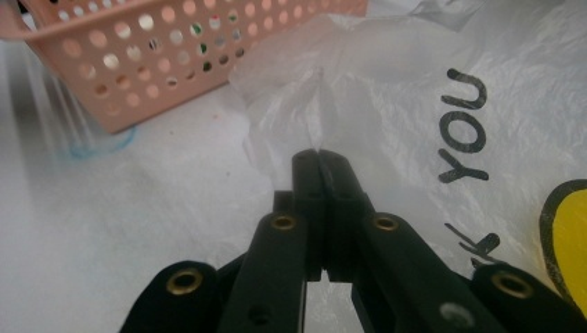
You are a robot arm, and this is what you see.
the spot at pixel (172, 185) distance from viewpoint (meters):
0.190
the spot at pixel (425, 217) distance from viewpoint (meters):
0.164
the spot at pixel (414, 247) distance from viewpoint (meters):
0.063
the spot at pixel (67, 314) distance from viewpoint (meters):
0.144
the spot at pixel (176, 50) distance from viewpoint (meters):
0.209
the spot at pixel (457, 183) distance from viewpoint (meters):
0.174
